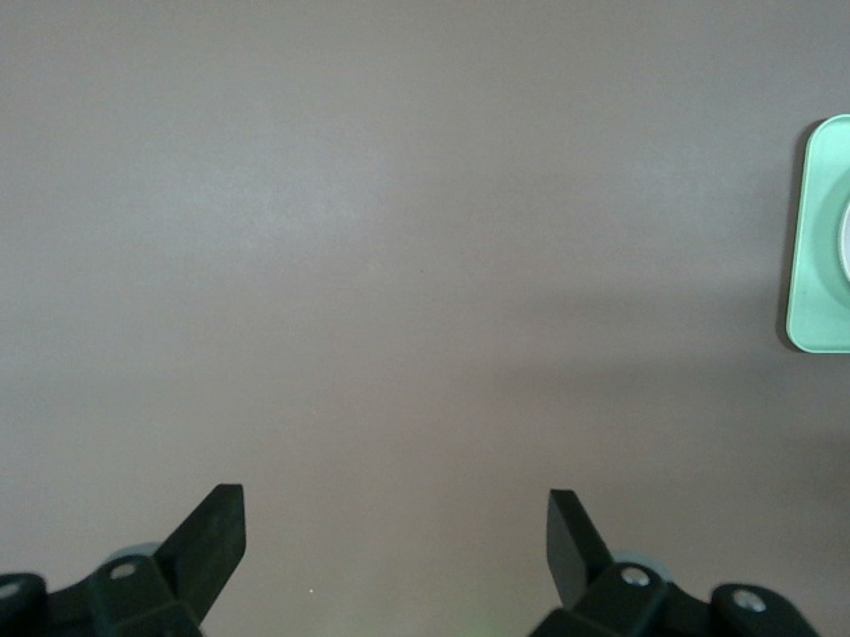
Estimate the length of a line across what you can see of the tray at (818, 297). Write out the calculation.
Physical size ≈ 25.5 cm
Edge pixels: (818, 126), (818, 352)
Size in the image = 352 - 126 = 226 px
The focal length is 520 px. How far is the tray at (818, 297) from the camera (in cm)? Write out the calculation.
Distance from the camera = focal length * physical size / size in the image = 520 * 25.5 / 226 = 58.7 cm
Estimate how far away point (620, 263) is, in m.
0.597
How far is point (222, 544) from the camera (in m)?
0.135
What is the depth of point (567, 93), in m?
0.570
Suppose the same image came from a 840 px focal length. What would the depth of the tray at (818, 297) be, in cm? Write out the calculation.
Distance from the camera = focal length * physical size / size in the image = 840 * 25.5 / 226 = 94.8 cm
